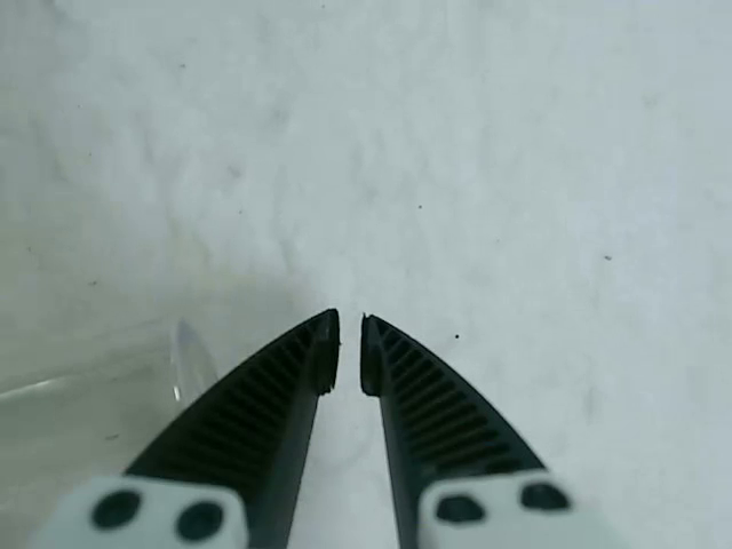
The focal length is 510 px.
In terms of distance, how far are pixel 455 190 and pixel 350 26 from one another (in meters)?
0.059

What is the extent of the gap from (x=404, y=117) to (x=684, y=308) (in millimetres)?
108

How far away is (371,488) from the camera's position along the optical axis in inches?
5.90

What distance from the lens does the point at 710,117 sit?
0.559 feet

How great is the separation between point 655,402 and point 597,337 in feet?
0.091

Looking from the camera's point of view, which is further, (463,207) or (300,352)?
(463,207)

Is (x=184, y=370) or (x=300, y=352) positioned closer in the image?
(x=300, y=352)

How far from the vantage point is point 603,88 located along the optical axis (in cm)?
16.6

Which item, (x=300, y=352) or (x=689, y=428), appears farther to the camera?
(x=689, y=428)

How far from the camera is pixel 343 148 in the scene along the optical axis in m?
0.154

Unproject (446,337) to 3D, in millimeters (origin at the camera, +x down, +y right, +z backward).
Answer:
(19, 21, -155)

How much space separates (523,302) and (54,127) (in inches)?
5.68

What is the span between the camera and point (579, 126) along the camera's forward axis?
16.4 centimetres

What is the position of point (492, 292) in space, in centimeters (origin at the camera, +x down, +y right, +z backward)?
(0.5, 3.5, -15.8)

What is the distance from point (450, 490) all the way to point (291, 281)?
86 mm

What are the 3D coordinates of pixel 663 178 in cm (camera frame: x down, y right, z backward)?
(-3.1, 9.2, -16.7)

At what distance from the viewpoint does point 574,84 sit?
165 mm

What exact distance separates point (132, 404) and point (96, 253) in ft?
0.140

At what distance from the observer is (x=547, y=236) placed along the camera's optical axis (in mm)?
161

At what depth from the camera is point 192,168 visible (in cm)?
14.8

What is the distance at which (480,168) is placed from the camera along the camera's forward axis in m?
0.159
